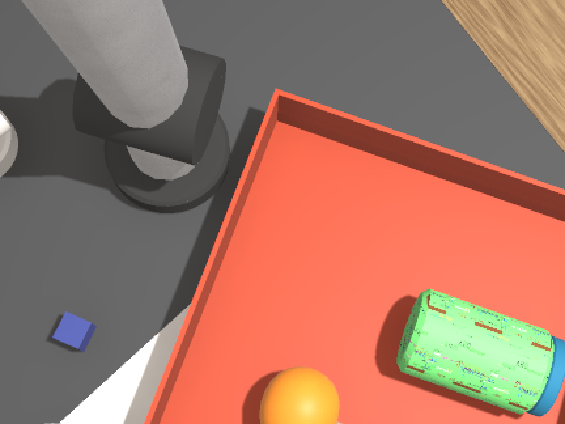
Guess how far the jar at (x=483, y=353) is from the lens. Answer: 78.1 cm
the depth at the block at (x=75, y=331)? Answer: 83.5 cm
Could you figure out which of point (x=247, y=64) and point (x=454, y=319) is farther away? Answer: point (x=247, y=64)
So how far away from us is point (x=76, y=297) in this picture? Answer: 87.2 cm
